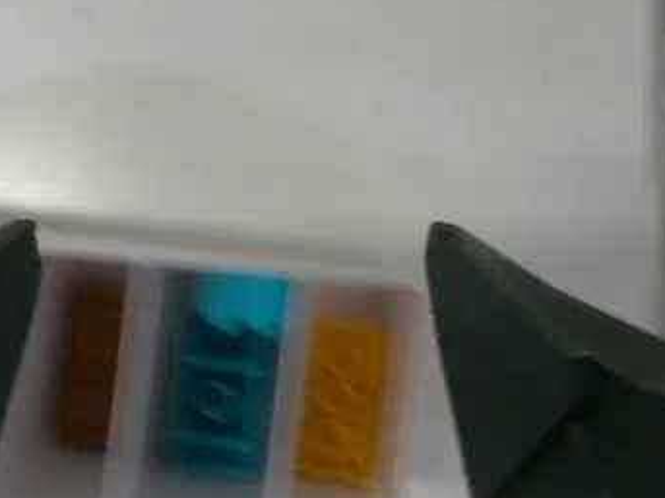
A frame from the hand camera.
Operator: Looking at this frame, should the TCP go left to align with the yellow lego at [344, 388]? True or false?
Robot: false
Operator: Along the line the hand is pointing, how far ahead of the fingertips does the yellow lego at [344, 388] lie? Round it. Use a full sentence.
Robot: The fingertips would come level with the yellow lego at [344, 388] after a forward move of 2 inches.
